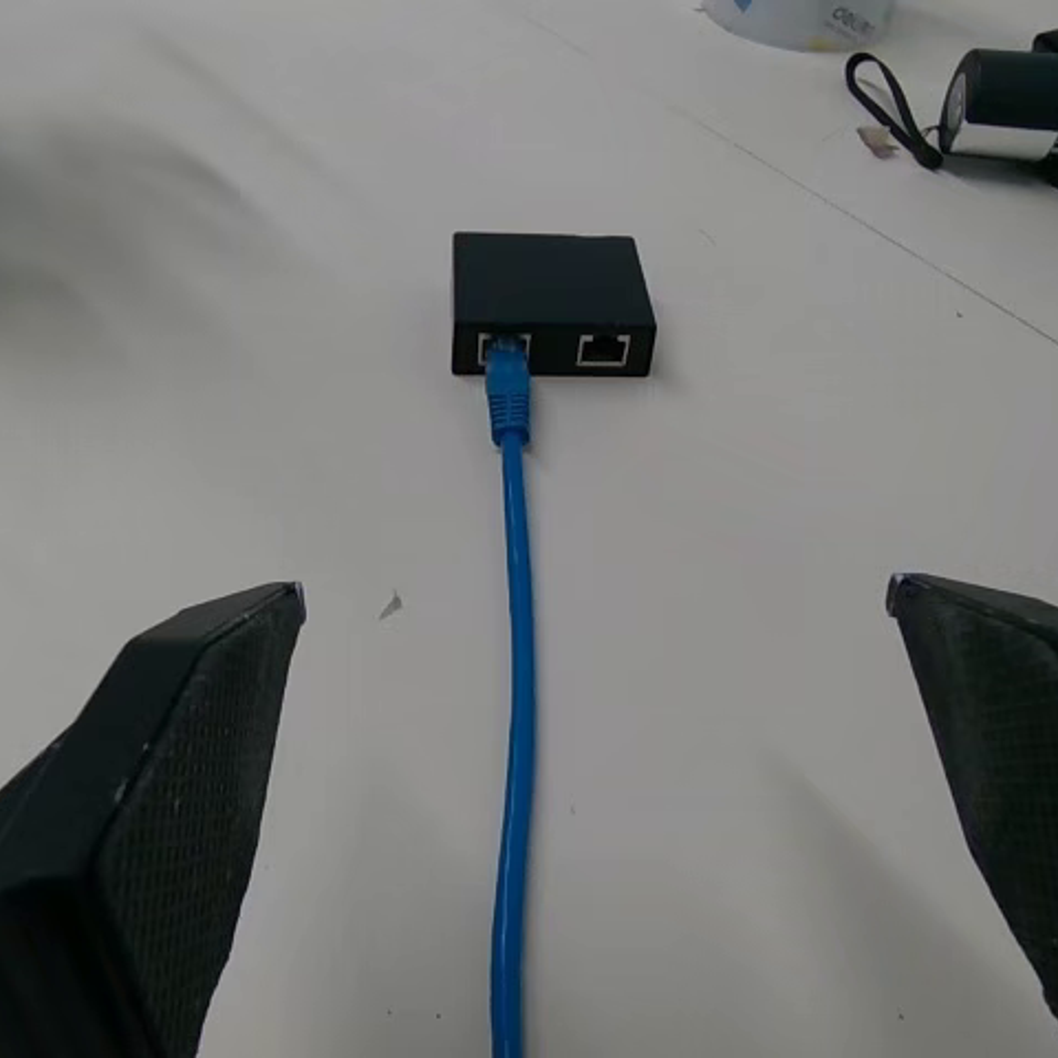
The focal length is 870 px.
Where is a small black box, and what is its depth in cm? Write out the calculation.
Pixel: (563, 292)
Endpoints: (454, 302), (648, 305)
Apparent size = √((648 − 454)² + (305 − 302)²) = 194 px
True size ≈ 5.2 cm
Distance from the camera = focal length × true size / apparent size = 870 × 5.2 / 194 = 23.3 cm
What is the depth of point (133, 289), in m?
0.250
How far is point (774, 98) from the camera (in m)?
0.361
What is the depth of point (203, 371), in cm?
22.9
